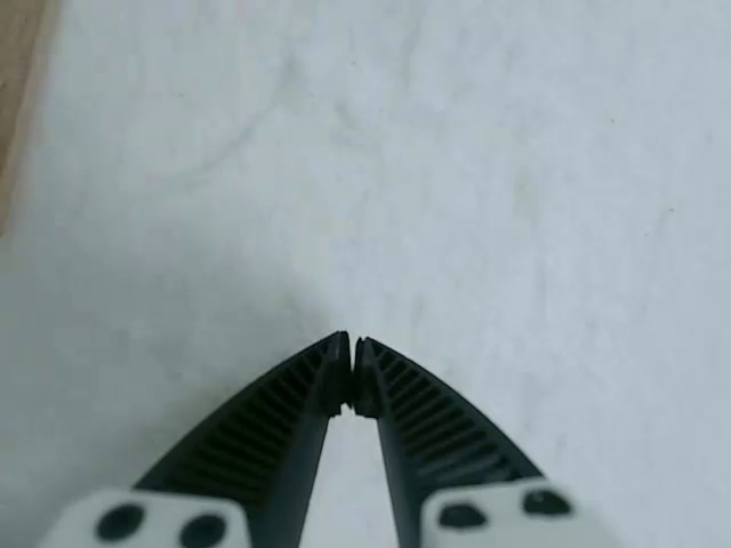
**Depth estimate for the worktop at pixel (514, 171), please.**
It's 17.3 cm away.

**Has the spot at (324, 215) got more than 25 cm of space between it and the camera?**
no

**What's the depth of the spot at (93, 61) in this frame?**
Roughly 13.2 cm from the viewpoint.

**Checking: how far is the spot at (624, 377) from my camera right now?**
The spot at (624, 377) sits about 19.3 cm away.

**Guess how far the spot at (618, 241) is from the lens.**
That's 18.9 cm.

